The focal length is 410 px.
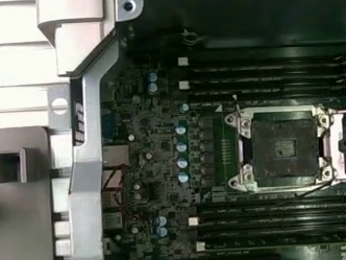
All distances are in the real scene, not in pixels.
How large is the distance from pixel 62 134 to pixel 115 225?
100 mm

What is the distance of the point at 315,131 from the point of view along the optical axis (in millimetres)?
371

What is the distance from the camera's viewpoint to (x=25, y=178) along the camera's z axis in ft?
1.078

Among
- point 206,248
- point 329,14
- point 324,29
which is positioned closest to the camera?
point 329,14

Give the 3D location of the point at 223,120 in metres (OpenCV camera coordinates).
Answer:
(0.044, -0.008, 0.368)

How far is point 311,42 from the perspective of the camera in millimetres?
374

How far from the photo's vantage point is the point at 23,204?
364mm

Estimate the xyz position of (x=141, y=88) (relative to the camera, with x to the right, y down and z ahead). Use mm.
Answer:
(-28, -37, 365)

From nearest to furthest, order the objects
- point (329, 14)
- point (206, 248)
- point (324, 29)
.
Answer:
point (329, 14) < point (324, 29) < point (206, 248)

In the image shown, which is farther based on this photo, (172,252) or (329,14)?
(172,252)

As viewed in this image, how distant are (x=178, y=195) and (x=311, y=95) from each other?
0.485ft

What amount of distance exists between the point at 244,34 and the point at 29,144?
0.210 m

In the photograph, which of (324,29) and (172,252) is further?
(172,252)

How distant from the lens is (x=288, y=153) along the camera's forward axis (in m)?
0.369

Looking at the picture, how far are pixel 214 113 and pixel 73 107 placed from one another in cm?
17.0

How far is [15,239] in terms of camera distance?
0.361 meters

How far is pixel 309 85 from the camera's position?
375 mm

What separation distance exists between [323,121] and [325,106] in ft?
0.050

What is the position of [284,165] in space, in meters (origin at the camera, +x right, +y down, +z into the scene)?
(0.098, 0.031, 0.368)

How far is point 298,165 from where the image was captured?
0.369 metres

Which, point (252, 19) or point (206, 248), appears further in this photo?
point (206, 248)

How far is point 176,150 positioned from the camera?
361mm

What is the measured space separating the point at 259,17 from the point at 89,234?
0.578 feet
